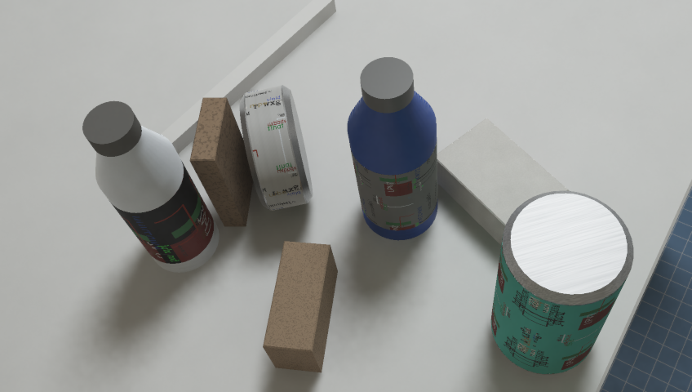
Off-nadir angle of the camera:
31 deg
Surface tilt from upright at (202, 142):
90 deg
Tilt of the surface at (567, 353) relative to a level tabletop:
90 deg
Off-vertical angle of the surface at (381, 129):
26 deg
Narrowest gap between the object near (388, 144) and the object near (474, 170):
0.2 inches
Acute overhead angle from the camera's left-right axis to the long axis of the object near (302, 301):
82 deg
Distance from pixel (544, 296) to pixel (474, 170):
6.3 inches
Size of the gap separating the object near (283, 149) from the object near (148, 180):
1.5 inches
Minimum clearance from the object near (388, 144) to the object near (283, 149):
1.3 inches
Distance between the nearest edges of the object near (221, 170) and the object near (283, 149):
0.2 inches
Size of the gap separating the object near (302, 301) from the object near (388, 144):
1.6 inches
